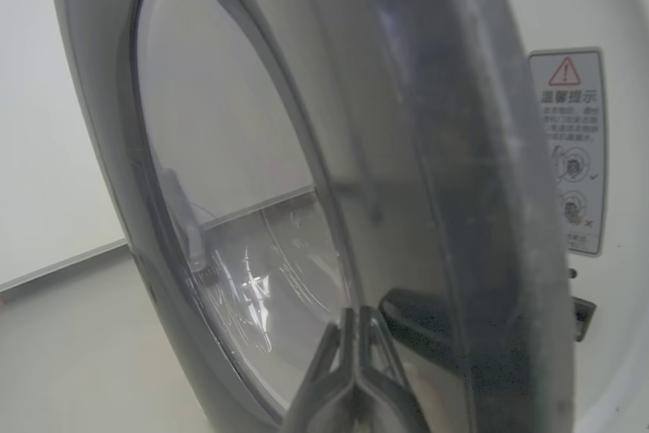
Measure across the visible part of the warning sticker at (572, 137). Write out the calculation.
Real size ≈ 7.9 cm
Endpoints: (564, 51), (583, 251)
Apparent size = √((583 - 564)² + (251 - 51)²) = 201 px
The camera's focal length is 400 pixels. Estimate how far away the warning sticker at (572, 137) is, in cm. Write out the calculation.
Distance = focal length · real size / apparent size = 400 · 7.9 / 201 = 15.7 cm
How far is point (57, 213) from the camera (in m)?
1.04
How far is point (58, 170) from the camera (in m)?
1.00
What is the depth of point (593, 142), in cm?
15.1
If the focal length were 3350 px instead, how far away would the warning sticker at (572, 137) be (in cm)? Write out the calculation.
Distance = focal length · real size / apparent size = 3350 · 7.9 / 201 = 131.7 cm
